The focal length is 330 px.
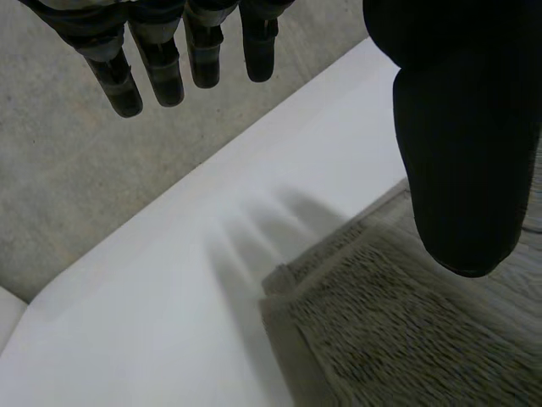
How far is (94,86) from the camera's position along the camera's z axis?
451mm

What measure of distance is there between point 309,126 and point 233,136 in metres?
0.190

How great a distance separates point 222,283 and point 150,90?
352 mm

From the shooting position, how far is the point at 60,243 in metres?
0.501

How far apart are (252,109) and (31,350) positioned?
0.424 m

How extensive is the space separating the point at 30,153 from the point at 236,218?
0.341 meters

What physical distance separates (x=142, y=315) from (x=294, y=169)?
183 millimetres

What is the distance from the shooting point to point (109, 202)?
19.92 inches

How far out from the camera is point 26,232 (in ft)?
1.579

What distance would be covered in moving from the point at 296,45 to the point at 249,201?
33.2cm

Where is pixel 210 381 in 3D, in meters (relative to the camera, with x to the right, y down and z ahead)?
(-0.032, 0.092, 0.175)

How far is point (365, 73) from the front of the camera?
41.5 centimetres

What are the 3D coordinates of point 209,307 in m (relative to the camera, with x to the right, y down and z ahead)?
(-0.042, 0.068, 0.225)

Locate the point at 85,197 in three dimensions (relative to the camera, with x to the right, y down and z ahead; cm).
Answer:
(-27.8, -1.4, 49.2)

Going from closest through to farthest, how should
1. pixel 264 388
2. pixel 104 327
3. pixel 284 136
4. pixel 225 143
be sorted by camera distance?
pixel 264 388 → pixel 104 327 → pixel 284 136 → pixel 225 143

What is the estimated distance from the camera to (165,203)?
0.478 metres

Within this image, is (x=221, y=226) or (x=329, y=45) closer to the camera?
(x=221, y=226)

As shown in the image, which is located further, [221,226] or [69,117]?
[69,117]

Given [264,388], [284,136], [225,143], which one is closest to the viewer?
[264,388]

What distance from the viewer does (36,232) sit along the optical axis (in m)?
0.486

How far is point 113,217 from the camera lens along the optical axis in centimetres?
51.5

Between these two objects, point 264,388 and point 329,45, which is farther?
point 329,45

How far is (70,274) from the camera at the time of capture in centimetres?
47.7
